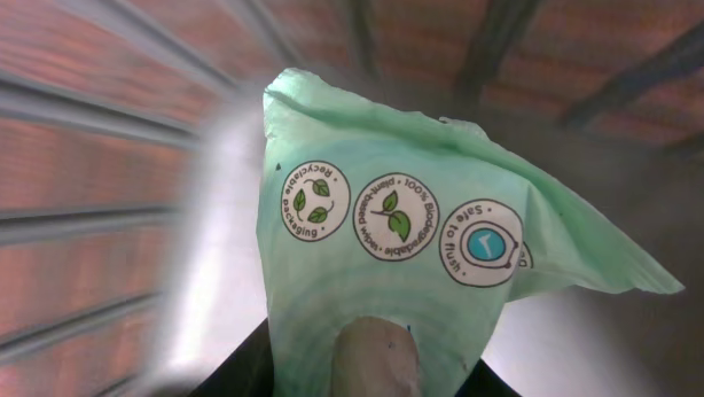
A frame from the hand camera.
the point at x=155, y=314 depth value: 0.15 m
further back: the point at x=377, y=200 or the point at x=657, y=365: the point at x=657, y=365
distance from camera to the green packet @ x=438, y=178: 0.07 m
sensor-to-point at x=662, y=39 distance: 0.07 m
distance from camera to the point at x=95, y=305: 0.12 m
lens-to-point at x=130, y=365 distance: 0.15 m
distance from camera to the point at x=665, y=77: 0.08 m
